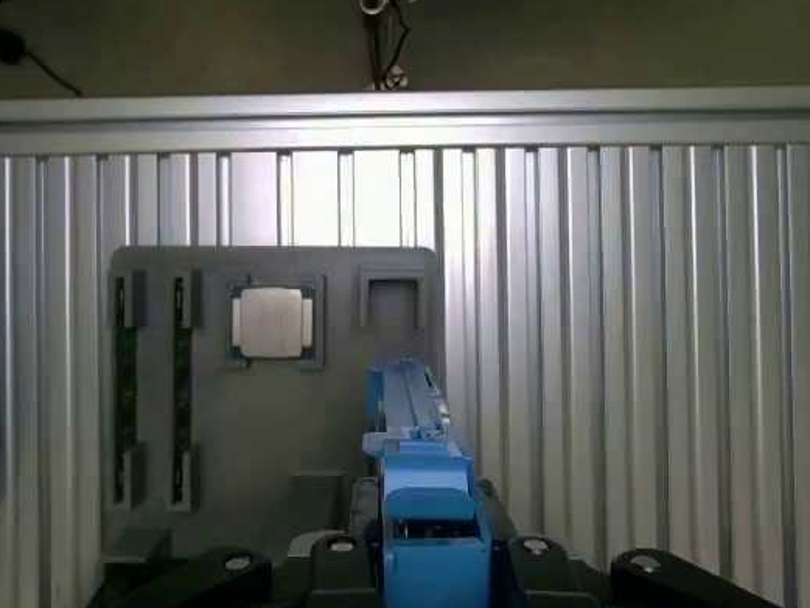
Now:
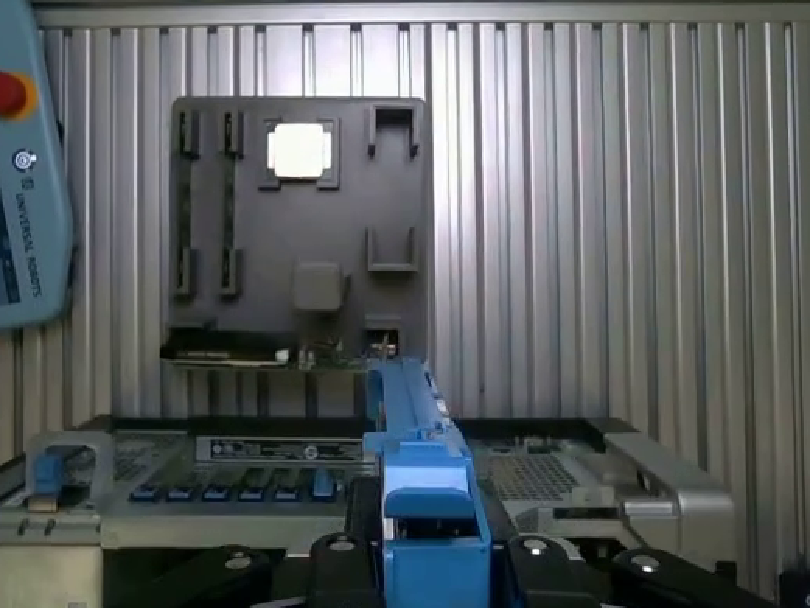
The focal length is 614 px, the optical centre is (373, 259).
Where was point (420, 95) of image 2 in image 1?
[428, 241]
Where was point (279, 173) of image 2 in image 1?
[246, 352]
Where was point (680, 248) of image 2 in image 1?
[762, 436]
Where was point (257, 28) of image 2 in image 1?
[219, 155]
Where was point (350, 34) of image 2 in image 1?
[338, 162]
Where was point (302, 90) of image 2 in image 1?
[277, 235]
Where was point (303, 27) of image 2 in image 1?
[278, 153]
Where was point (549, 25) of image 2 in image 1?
[594, 147]
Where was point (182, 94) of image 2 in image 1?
[126, 240]
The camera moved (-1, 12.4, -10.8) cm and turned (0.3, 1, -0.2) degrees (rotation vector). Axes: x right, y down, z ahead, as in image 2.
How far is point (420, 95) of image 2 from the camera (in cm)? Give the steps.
Match in image 1: (428, 241)
Lens distortion: small
Corrected for the turn = (428, 241) rotated by (-0.3, -1, 0.2) degrees = (417, 244)
Parallax in y = 244 - 95 = 149 px
Pixels from centre = 244 - 259 = -15 px
Depth = (focal length * move down - pixels from centre * move ahead) / parallax = (614 * 12.4 - (-15) * (-10.8)) / 149 = (7613.6 - 162) / 149 = 7451.6 / 149 = 50.0 cm
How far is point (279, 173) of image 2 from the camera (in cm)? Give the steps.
Match in image 1: (246, 352)
Lens distortion: small
Corrected for the turn = (246, 352) rotated by (-0.3, -1, 0.2) degrees = (234, 355)
Parallax in y = 355 - 173 = 182 px
Pixels from centre = 355 - 259 = 96 px
Depth = (focal length * move down - pixels from centre * move ahead) / parallax = (614 * 12.4 - 96 * (-10.8)) / 182 = (7613.6 - (-1036.8)) / 182 = 8650.4 / 182 = 47.5 cm
